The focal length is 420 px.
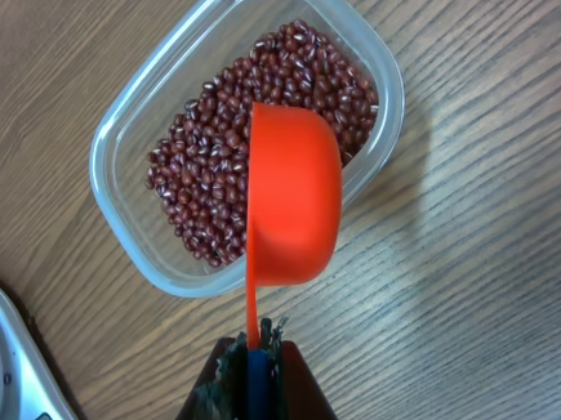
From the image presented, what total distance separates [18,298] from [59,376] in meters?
0.078

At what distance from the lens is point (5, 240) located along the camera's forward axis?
0.362 metres

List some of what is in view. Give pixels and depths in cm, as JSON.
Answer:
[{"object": "tub", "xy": [103, 171], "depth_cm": 22.4}]

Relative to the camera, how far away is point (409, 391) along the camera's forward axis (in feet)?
0.783

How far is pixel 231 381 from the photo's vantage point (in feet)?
0.235

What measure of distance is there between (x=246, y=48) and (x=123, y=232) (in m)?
0.120

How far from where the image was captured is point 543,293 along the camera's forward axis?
0.699ft

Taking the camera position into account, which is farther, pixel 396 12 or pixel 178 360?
pixel 178 360

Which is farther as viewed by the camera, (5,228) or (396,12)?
(5,228)

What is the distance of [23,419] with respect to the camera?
32.8 cm

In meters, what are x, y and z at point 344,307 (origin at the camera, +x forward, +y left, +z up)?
(0.251, -0.038, -0.058)

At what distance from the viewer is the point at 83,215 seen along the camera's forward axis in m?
0.328

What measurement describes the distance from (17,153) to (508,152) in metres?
0.372

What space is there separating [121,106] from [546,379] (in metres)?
0.259

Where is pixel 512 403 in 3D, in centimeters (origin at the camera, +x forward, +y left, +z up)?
(22.0, -12.1, -10.1)

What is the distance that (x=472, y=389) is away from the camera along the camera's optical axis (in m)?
0.227

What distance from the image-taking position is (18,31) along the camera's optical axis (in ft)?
1.150

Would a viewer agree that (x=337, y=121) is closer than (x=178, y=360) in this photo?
Yes
